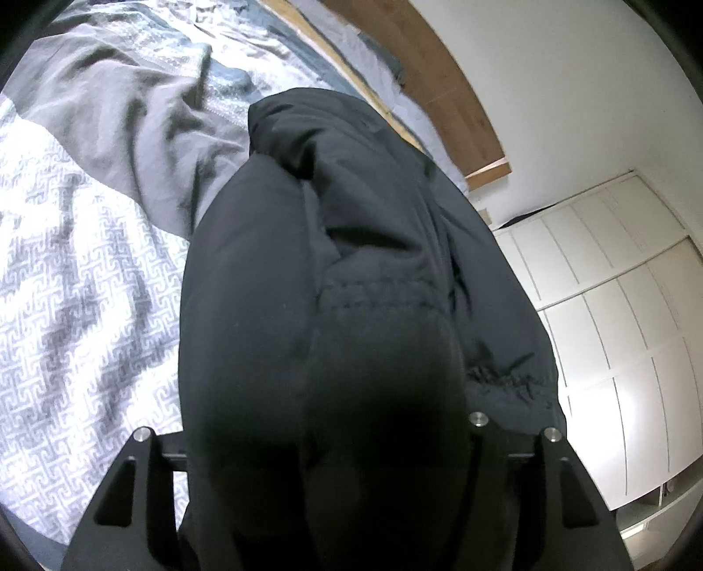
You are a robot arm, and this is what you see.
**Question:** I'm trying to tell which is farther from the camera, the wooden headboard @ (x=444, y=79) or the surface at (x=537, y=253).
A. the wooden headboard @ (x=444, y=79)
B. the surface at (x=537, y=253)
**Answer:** B.

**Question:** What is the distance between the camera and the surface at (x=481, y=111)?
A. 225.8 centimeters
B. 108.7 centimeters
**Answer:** B.

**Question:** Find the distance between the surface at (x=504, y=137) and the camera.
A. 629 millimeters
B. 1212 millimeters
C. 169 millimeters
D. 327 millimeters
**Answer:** B.

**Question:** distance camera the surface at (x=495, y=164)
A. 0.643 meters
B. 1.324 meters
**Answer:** B.

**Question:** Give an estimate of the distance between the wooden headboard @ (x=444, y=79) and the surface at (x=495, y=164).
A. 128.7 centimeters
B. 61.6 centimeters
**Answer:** B.

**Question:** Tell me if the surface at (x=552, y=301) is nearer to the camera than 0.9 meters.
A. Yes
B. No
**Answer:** B.

